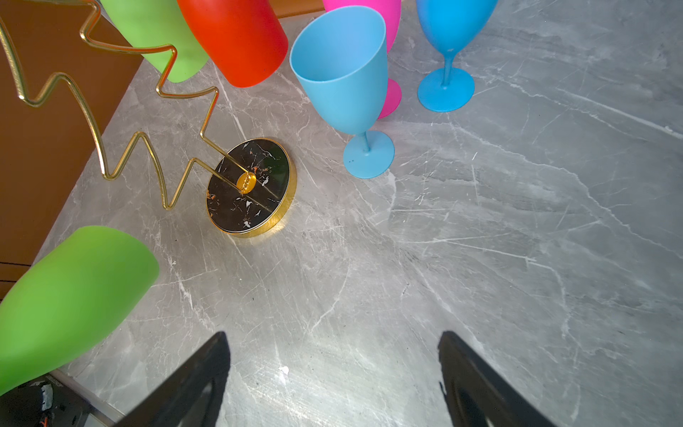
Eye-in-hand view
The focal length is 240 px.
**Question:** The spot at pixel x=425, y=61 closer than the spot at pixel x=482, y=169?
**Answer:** no

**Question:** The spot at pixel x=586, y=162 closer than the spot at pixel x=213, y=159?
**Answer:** yes

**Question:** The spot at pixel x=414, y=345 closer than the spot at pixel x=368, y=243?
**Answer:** yes

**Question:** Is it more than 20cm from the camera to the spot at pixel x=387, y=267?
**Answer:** yes

